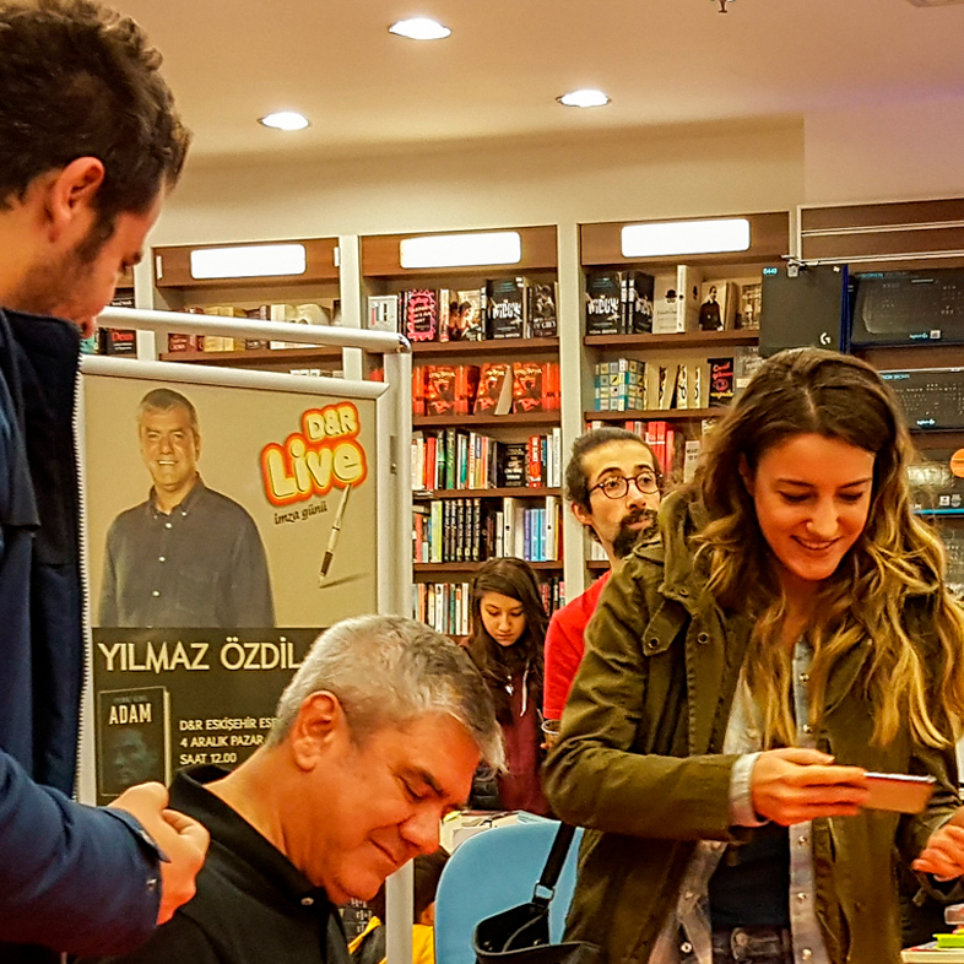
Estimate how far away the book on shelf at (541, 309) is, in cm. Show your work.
Edges: (541, 282), (541, 337)
True size ≈ 26.6 cm
Size in the image = 337 - 282 = 55 px
Focal length ≈ 1830 px
Distance = focal length · true size / size in the image = 1830 · 26.6 / 55 = 885.1 cm
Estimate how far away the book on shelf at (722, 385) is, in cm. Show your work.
Edges: (721, 357), (721, 406)
True size ≈ 22.9 cm
Size in the image = 406 - 357 = 49 px
Distance = focal length · true size / size in the image = 1830 · 22.9 / 49 = 855.2 cm
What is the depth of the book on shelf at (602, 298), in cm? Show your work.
Edges: (604, 270), (604, 334)
True size ≈ 30.2 cm
Size in the image = 334 - 270 = 64 px
Distance = focal length · true size / size in the image = 1830 · 30.2 / 64 = 863.5 cm
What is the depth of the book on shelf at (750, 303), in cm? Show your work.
Edges: (751, 282), (747, 329)
True size ≈ 22.1 cm
Size in the image = √((751 - 747)² + (329 - 282)²) = 47 px
Distance = focal length · true size / size in the image = 1830 · 22.1 / 47 = 860.5 cm
